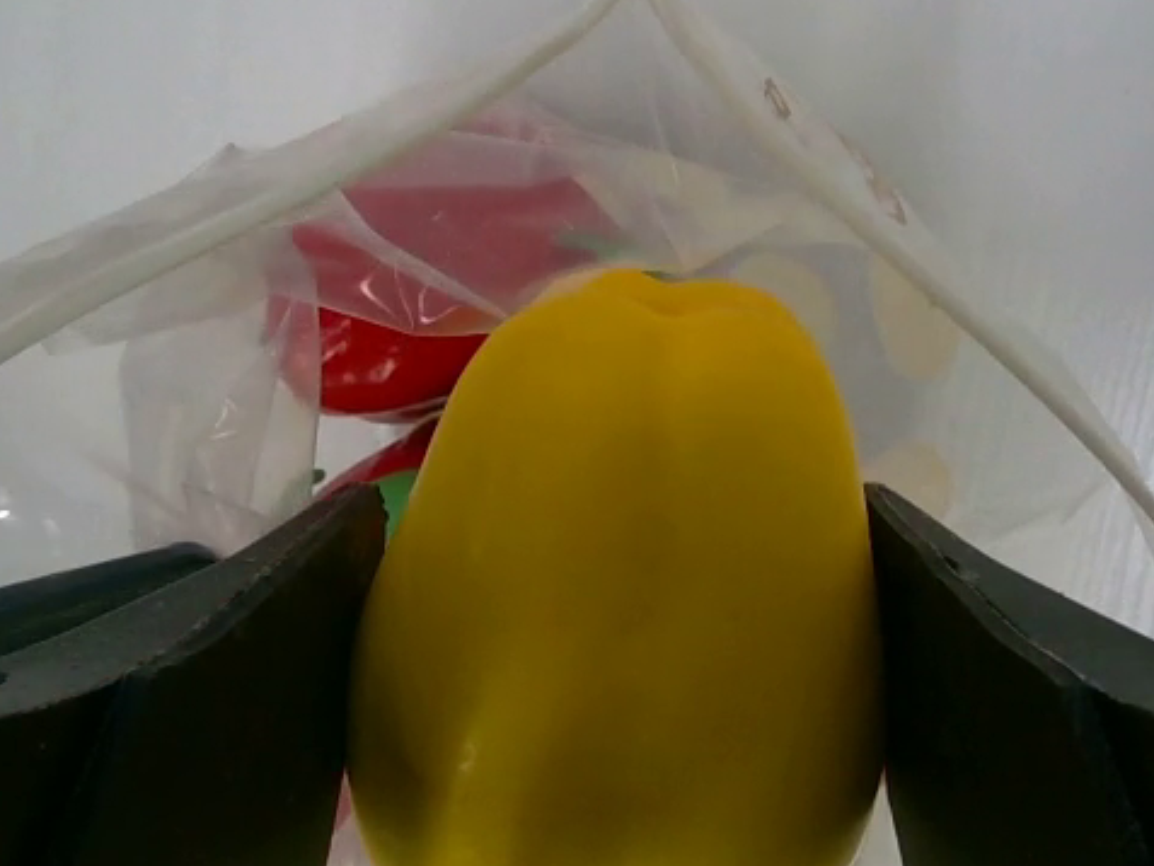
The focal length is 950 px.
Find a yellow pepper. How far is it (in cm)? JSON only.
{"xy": [618, 726], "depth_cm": 10.0}
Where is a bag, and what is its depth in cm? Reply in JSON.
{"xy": [95, 390], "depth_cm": 34.3}
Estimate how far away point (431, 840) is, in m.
0.101
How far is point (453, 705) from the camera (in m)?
0.102
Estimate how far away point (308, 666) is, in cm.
11.1
